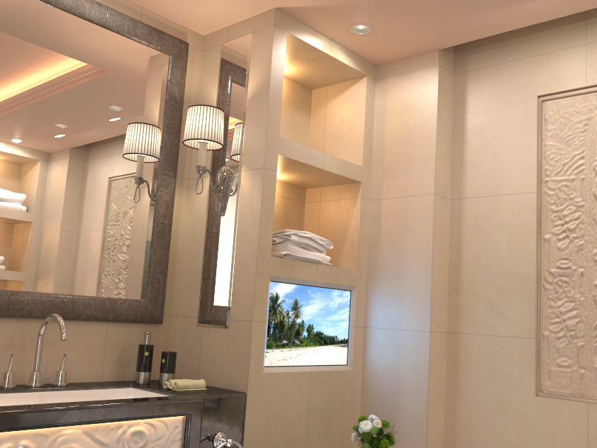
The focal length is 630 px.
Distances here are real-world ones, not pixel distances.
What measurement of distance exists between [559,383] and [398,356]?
0.70 m

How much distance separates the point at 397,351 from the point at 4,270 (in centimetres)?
172

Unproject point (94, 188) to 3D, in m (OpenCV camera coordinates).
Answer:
(-0.84, -0.15, 2.59)

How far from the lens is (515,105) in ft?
9.52

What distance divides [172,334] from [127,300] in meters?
0.30

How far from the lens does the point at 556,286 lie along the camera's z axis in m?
2.68

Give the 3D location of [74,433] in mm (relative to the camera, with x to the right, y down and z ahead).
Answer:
(-690, 644, 1943)

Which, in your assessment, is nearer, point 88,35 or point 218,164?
point 88,35

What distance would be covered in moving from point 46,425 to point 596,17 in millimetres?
2659

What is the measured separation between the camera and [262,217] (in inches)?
103

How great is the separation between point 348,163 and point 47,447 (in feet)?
6.00

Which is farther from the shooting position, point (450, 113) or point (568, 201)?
point (450, 113)

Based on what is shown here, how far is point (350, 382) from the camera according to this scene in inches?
118

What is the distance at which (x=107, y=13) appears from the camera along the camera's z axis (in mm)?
2654

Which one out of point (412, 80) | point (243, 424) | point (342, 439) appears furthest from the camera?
point (412, 80)

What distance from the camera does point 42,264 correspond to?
2.41 meters

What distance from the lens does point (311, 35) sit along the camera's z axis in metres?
2.93

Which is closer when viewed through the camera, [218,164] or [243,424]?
[243,424]

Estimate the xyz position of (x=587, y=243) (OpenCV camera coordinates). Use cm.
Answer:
(121, 8, 262)

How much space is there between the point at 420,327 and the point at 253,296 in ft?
2.72

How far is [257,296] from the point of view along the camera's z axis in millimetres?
2581

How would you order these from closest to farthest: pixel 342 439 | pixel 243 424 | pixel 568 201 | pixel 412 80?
1. pixel 243 424
2. pixel 568 201
3. pixel 342 439
4. pixel 412 80

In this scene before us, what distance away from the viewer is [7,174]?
2.33 meters
